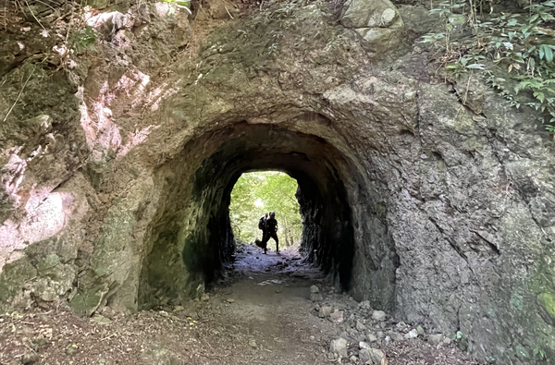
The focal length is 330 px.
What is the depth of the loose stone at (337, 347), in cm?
362.6
